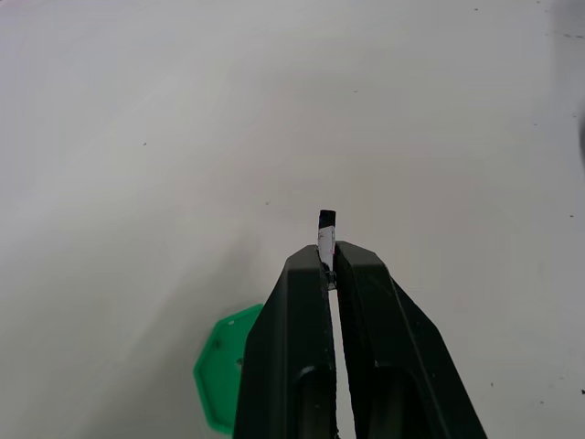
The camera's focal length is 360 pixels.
<question>What's the depth to the small receiver at pixel (325, 233)?</question>
<answer>10.0 cm.</answer>
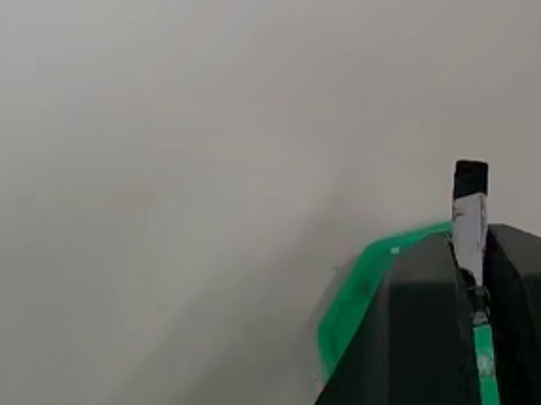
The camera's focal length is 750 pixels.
<question>What's the depth to the tiny receiver at pixel (470, 188)?</question>
<answer>10.0 cm.</answer>
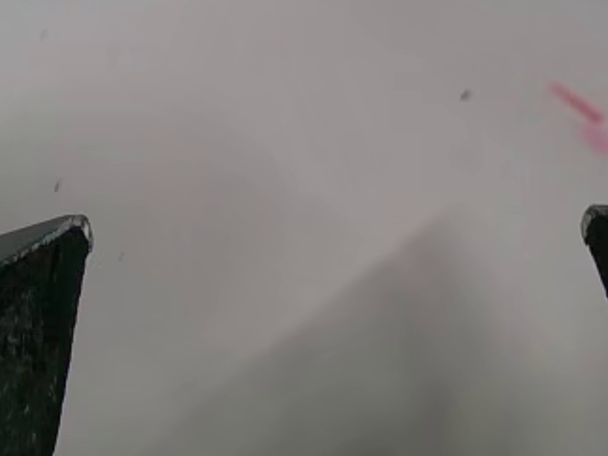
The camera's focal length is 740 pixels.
<question>What's the depth to pixel (211, 453)?</question>
<answer>11.1 cm.</answer>
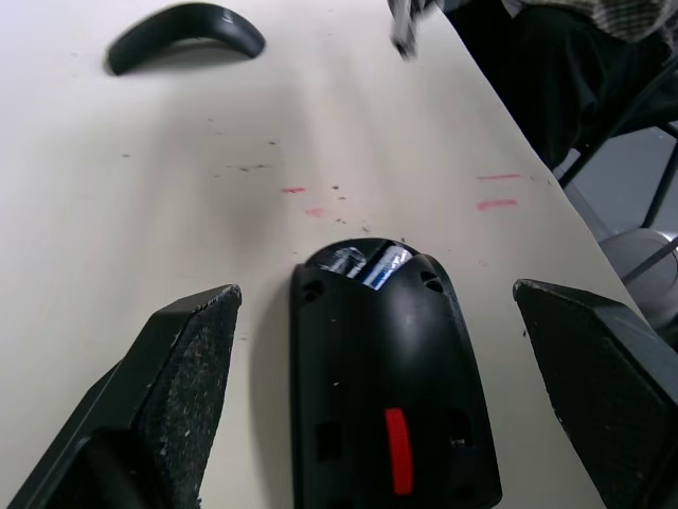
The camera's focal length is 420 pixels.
<question>What's the depth to the mouse cover at pixel (185, 33)?</question>
<answer>29.0 cm.</answer>
